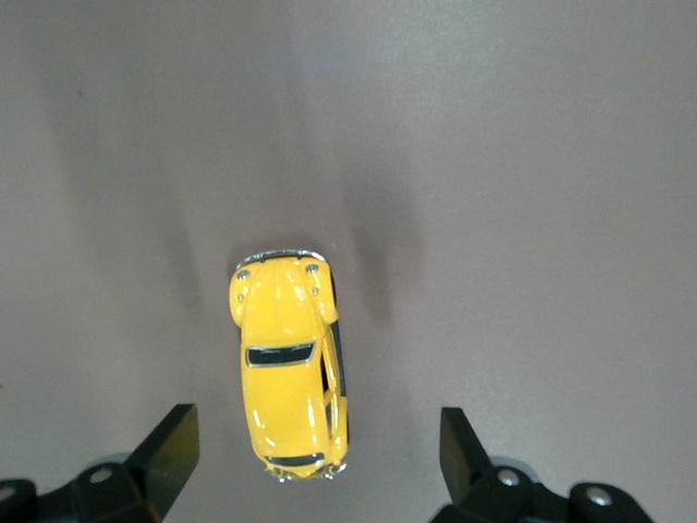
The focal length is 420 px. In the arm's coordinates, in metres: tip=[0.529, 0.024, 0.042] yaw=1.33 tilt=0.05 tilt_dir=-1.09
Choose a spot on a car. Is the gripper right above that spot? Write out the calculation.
Car: at (289, 359)
Going straight down, the gripper lands at: (325, 402)
Offset right in the image ≈ -0.014 m
Offset up in the image ≈ 0.019 m
Image right, in the arm's axes = (cos(yaw), sin(yaw)) = (cos(1.33), sin(1.33)) = (0.238, 0.971)
Image up, in the arm's axes = (-sin(yaw), cos(yaw)) = (-0.971, 0.238)
Move = offset right × image right + offset up × image up = -0.014 × (0.238, 0.971) + 0.019 × (-0.971, 0.238) = (-0.022, -0.009) m
Goal = tip + move = (0.529, 0.024) + (-0.022, -0.009) = (0.507, 0.015) m
Distance to move = √((-0.022)² + (-0.009)²) = 0.024 m
Lined up (within 0.02 m)? 0.024 ≥ 0.02, so no
